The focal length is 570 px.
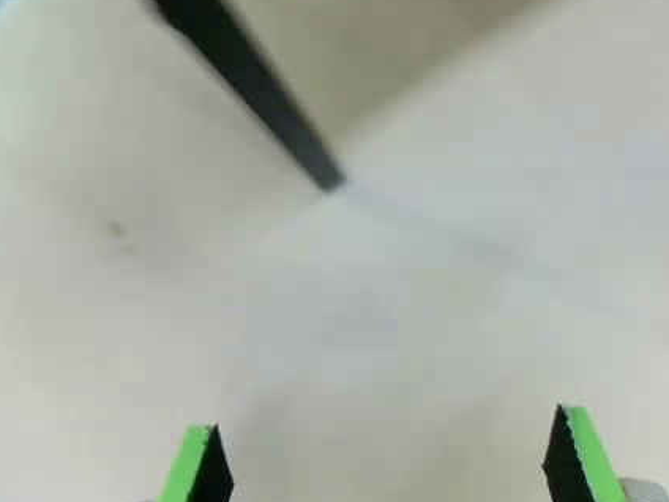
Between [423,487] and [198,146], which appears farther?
[198,146]

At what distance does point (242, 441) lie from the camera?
0.233m

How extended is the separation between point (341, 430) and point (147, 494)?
9.7 centimetres

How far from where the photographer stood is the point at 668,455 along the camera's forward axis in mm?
202

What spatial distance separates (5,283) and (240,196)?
5.33 inches

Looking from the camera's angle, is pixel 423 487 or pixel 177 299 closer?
pixel 423 487

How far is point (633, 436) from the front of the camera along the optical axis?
0.676 ft

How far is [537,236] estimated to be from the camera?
0.729 ft

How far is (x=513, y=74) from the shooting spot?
23.1 centimetres

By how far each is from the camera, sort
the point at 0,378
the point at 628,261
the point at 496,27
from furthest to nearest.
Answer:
the point at 0,378 > the point at 496,27 > the point at 628,261

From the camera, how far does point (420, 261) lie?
22.9 cm

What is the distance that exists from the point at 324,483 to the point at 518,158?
0.517 feet

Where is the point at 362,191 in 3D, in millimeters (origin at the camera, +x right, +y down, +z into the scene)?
(11, -25, 236)

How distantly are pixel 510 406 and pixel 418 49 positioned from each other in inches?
6.15

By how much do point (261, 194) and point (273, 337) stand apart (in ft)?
0.198

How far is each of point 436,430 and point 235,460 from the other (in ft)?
0.282

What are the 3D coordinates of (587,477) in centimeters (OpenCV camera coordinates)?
(5.0, 4.5, 10.0)

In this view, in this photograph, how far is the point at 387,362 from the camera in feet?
0.744

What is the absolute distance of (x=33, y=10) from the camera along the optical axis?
280 millimetres

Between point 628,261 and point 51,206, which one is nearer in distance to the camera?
point 628,261

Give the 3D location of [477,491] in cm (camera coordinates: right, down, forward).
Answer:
(5.8, 9.8, 21.5)

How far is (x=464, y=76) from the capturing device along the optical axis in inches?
9.25

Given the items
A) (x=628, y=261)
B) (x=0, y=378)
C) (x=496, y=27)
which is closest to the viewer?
(x=628, y=261)
